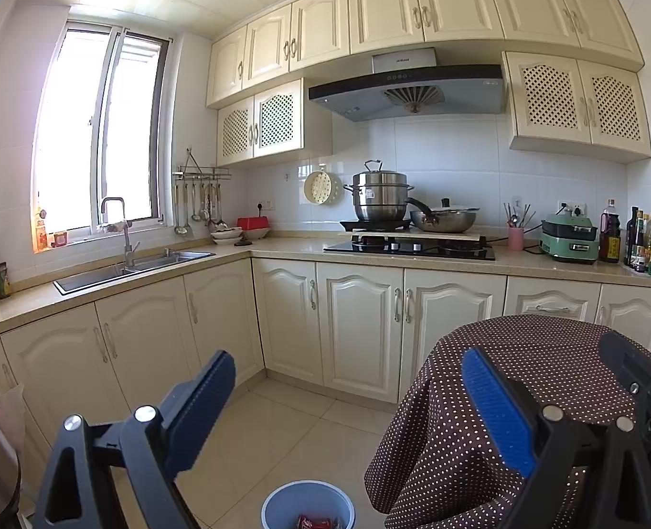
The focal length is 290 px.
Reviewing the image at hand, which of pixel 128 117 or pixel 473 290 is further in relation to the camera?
pixel 128 117

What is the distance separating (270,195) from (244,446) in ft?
5.522

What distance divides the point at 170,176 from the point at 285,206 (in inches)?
33.42

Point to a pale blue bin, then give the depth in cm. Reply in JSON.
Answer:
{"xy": [308, 522], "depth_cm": 65.8}

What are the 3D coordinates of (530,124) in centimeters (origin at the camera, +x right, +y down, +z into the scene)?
(88.4, -62.6, 95.4)

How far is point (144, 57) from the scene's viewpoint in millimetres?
1365

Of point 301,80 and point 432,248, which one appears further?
point 301,80

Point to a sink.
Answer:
(125, 271)

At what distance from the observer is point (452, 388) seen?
42.8cm

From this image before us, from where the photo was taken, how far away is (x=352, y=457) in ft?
3.459

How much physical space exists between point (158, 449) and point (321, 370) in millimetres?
1483

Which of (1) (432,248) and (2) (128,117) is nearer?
(1) (432,248)

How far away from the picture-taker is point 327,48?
124.8cm

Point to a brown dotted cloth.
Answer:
[527,381]

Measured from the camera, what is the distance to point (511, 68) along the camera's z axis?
921mm

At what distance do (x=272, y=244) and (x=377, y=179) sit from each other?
726mm

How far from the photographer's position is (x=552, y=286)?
0.840m

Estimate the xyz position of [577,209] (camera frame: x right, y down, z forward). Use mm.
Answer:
(1317, -306, 1111)

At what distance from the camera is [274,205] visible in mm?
2138

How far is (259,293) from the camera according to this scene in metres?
1.576
